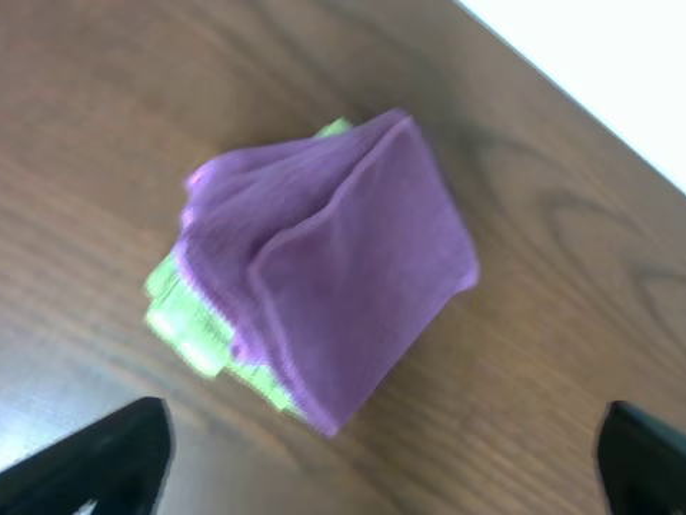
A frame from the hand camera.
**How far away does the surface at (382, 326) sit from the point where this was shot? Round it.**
The depth is 10in.

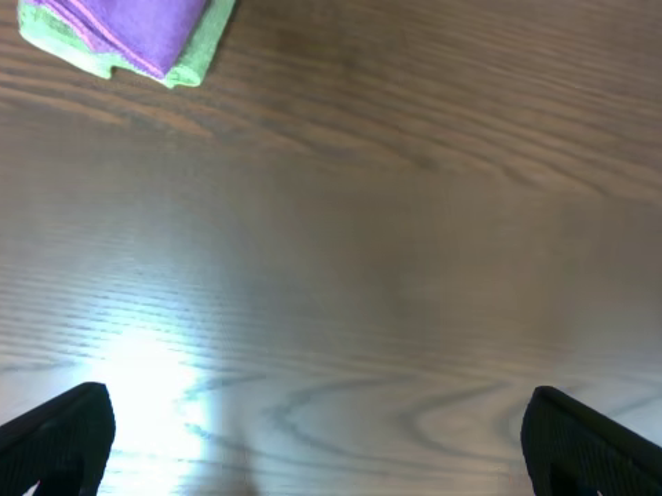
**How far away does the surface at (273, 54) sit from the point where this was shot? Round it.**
The depth is 13in.

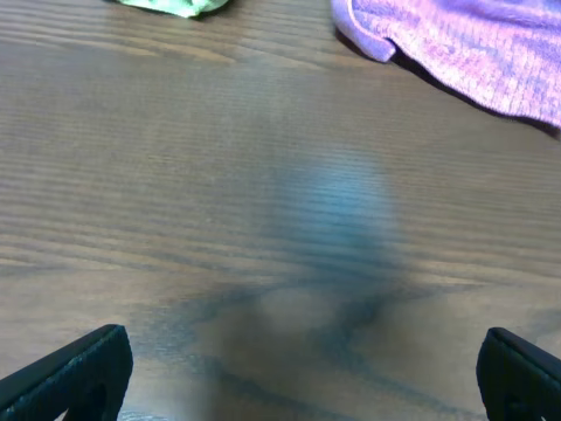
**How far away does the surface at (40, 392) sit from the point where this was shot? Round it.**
The depth is 3in.

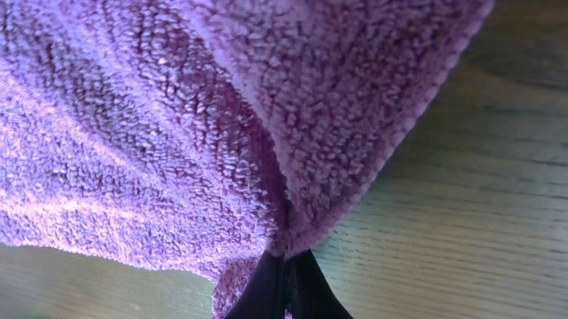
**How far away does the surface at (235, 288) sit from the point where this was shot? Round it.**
The depth is 4in.

